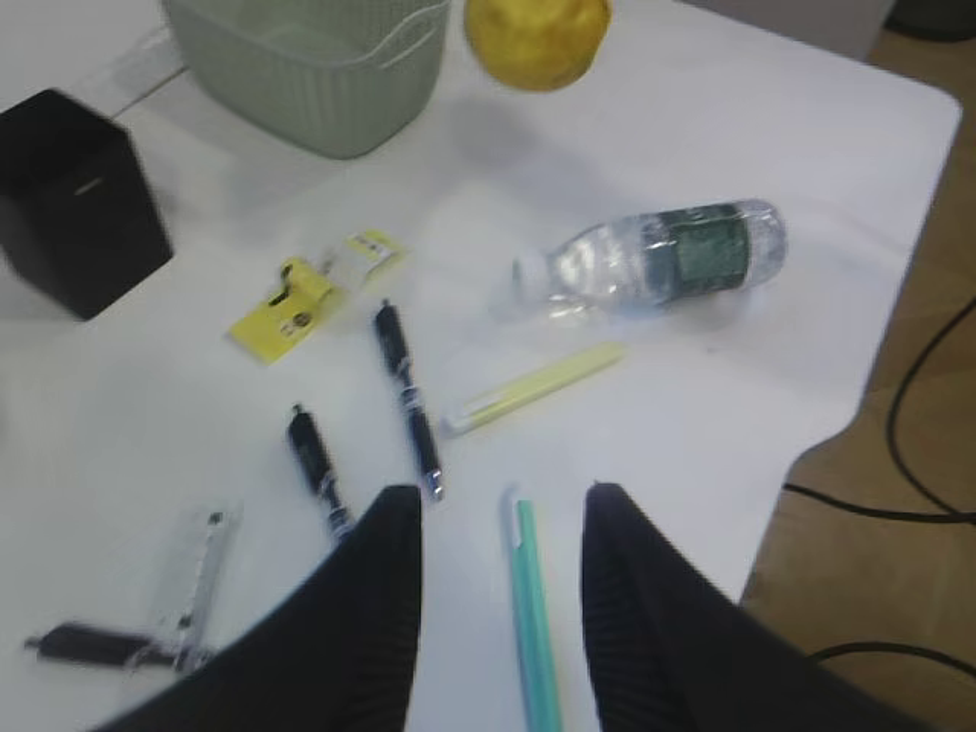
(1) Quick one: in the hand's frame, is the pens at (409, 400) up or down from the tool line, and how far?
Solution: down by 122 millimetres
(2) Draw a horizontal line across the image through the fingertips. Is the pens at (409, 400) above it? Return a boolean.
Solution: true
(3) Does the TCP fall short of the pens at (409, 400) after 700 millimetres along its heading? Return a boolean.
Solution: false
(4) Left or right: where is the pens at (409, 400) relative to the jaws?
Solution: left
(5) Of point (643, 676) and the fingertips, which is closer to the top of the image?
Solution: the fingertips
